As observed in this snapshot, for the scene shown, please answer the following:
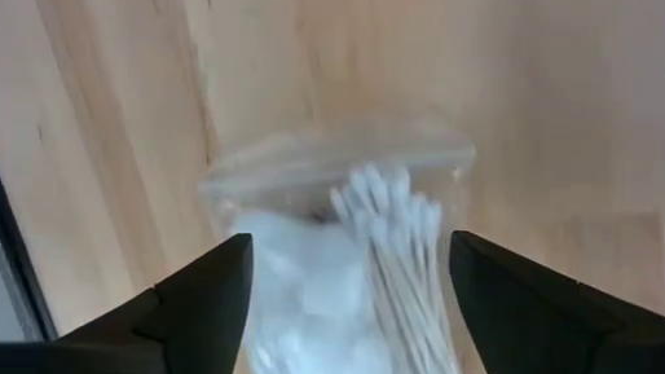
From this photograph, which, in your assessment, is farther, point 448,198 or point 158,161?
point 158,161

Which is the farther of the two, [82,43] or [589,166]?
[82,43]

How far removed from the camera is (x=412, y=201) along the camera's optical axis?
0.425 feet

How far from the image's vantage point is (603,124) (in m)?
0.112

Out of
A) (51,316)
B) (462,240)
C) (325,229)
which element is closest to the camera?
(462,240)

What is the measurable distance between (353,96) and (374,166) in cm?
2.3

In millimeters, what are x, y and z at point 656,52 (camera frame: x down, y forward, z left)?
(-33, 105, -79)

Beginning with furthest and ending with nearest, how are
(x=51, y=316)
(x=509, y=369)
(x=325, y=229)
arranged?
1. (x=51, y=316)
2. (x=325, y=229)
3. (x=509, y=369)

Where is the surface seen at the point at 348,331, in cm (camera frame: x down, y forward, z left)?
(4.4, 13.0, -0.5)

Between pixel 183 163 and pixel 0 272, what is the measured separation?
0.155m

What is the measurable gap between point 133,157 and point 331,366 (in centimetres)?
11.5

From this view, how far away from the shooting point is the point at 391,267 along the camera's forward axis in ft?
0.422

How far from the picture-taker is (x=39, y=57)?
0.179 metres

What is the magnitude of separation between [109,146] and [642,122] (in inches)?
7.40

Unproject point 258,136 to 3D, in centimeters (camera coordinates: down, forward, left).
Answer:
(-1.8, 15.0, 2.7)

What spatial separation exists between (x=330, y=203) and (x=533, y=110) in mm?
65

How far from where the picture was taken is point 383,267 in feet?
0.421

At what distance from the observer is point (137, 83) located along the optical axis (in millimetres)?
163

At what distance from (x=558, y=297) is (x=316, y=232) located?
7.6cm

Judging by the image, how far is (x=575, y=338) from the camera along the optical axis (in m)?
0.069

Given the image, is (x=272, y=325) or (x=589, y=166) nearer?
(x=589, y=166)

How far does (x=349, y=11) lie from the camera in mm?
127

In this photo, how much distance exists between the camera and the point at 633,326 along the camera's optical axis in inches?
2.52
